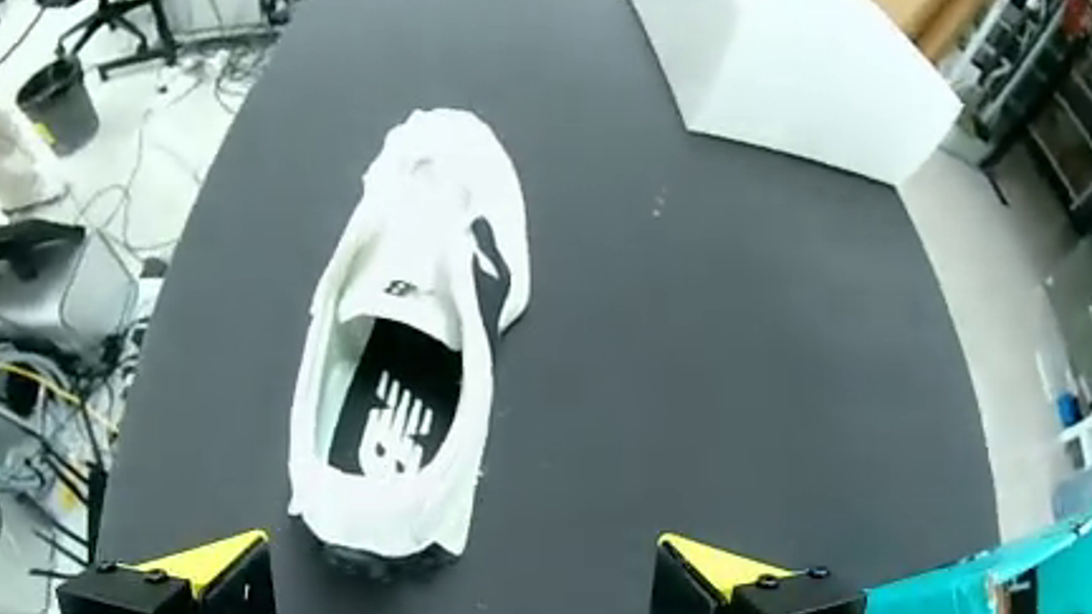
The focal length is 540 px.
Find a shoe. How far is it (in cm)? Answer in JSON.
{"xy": [425, 279], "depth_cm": 23.6}
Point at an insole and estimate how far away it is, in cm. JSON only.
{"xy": [393, 428], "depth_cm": 24.9}
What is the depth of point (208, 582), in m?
0.089
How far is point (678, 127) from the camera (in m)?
0.435
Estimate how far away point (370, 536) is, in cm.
20.0
